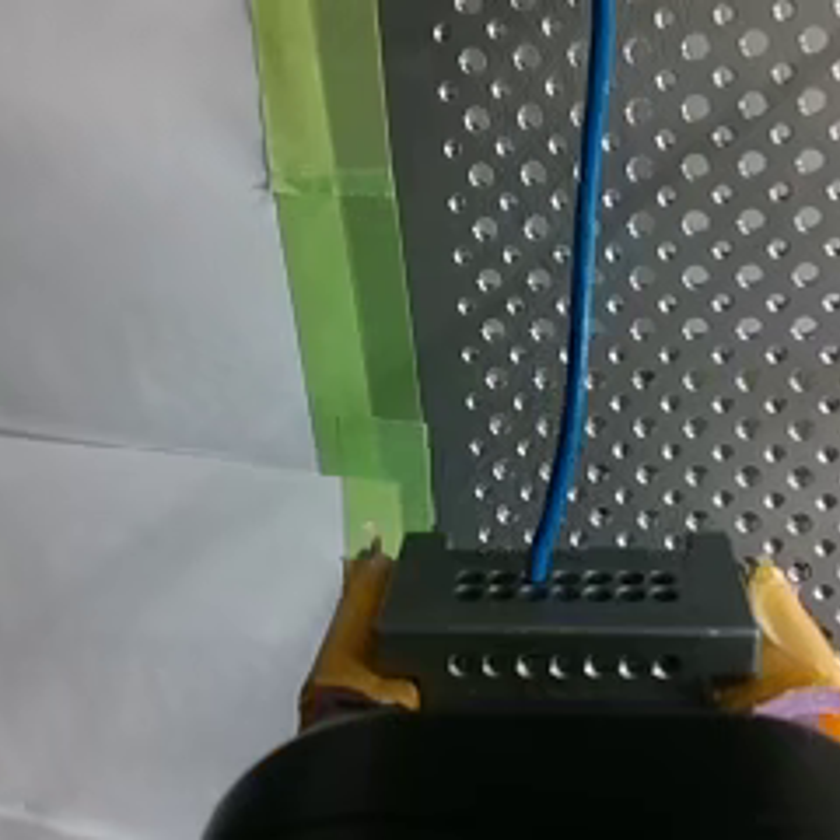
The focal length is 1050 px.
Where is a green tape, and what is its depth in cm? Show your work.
Location: (341, 306)
Edge pixels: (289, 277), (404, 263)
Size in pixels = sqrt((404 - 289)**2 + (277 - 263)**2) = 116 px
Actual size ~ 4.9 cm
Distance from the camera = focal length * actual size / size in pixels = 1050 * 4.9 / 116 = 44.4 cm
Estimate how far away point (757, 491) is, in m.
0.418
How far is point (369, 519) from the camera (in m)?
0.459
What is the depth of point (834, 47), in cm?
35.7
